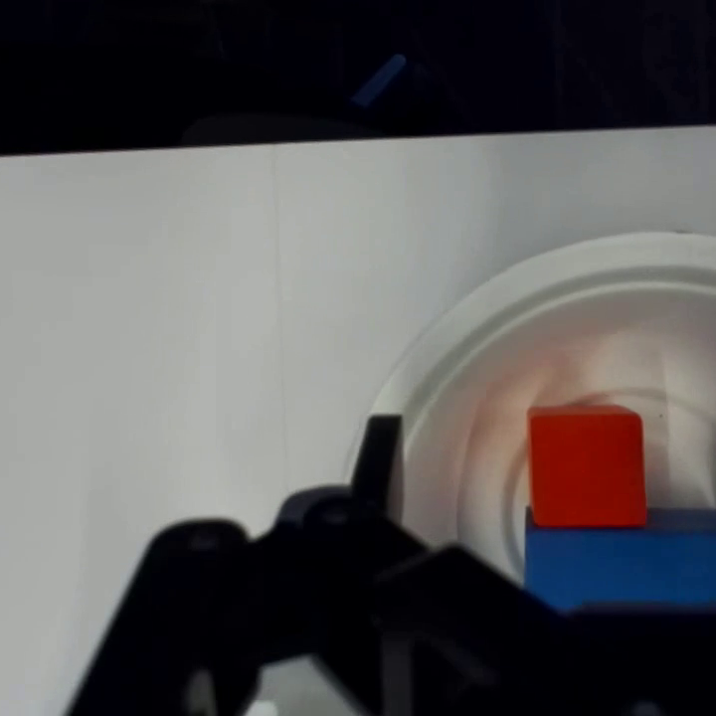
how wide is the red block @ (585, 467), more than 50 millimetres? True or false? false
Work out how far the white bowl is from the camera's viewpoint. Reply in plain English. The white bowl sits 194 millimetres from the camera.
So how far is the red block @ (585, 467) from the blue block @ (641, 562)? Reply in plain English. Measured in 3D, the distance from the red block @ (585, 467) to the blue block @ (641, 562) is 29 millimetres.
